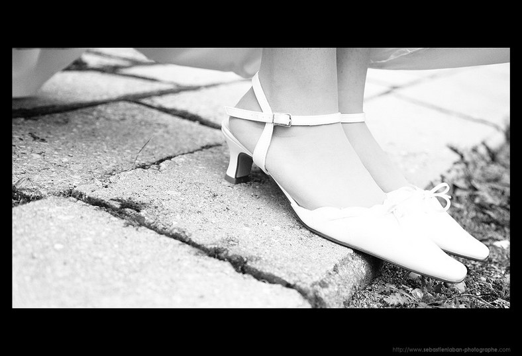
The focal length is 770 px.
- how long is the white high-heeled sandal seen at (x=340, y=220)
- 0.24 meters
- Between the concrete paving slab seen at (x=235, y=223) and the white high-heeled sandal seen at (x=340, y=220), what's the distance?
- 0.09 meters
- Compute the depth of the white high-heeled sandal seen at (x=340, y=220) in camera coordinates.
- 0.64 meters
